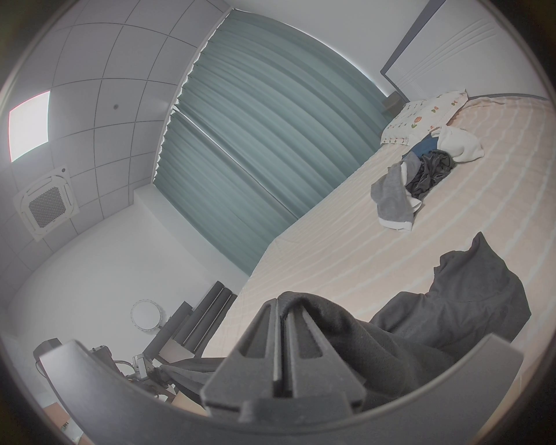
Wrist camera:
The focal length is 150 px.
Between pixel x=248, y=222 and pixel x=281, y=90, the one that comes first in depth is pixel x=281, y=90.
Measured from the camera, pixel x=319, y=264 is 0.62m away.
The z-distance from the camera to pixel x=348, y=279 is 0.42m.
A straight line from pixel x=248, y=222 to pixel x=172, y=258 would be 1.63m long.
The distance from the camera to pixel x=320, y=207 is 1.29m.
Comparing how far pixel x=172, y=258 and pixel x=321, y=215 are from the camera, the farther is pixel x=172, y=258.
